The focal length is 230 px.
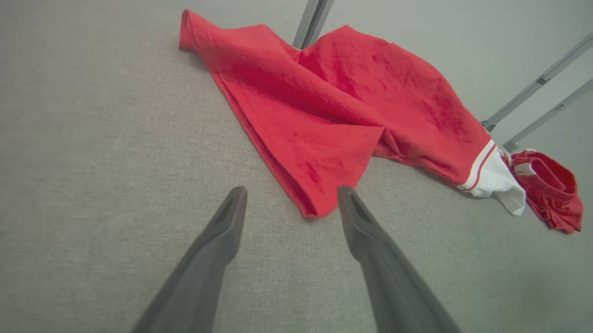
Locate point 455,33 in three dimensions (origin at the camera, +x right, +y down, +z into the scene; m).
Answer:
(0.532, -0.424, 0.744)

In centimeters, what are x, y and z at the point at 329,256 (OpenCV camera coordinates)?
(2.6, 7.3, 17.6)

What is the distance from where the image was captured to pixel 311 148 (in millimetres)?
211

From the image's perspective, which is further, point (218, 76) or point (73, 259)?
point (218, 76)

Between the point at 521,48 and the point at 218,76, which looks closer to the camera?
the point at 218,76

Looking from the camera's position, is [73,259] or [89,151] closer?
[73,259]

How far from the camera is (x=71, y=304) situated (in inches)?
4.30

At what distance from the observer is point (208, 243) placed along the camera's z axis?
0.075 m

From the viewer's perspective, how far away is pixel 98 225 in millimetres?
132

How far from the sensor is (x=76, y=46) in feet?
0.676

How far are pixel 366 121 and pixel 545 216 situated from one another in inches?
14.43

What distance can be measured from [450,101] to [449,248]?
0.197 meters

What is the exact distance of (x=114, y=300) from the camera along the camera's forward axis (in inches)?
4.61

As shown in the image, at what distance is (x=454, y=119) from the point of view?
308mm

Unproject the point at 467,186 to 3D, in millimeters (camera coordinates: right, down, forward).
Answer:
(208, 31, 274)

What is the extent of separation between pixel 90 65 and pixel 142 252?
0.586 ft

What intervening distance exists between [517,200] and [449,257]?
178 millimetres

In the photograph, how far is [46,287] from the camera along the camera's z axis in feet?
0.356

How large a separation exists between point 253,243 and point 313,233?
0.048 meters

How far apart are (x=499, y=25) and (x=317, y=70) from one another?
0.854 meters

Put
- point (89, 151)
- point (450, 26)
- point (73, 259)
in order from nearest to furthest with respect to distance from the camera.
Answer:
point (73, 259) → point (89, 151) → point (450, 26)

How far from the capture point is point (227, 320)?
131 mm

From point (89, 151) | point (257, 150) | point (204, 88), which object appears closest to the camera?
point (89, 151)
